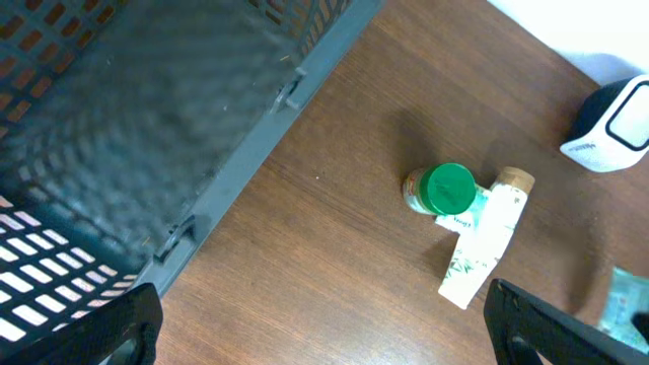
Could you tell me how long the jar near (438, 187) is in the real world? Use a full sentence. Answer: End to end, the jar near (438, 187) spans about 9.5 cm.
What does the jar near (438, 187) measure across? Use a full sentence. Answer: A grasp on the jar near (438, 187) requires a jaw opening of about 6.0 cm.
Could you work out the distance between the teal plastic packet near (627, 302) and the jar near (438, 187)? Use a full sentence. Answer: The distance of the teal plastic packet near (627, 302) from the jar near (438, 187) is about 42.5 cm.
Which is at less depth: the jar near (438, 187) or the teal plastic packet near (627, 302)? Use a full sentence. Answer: Comparing the jar near (438, 187) with the teal plastic packet near (627, 302), the nearer to the camera is the jar.
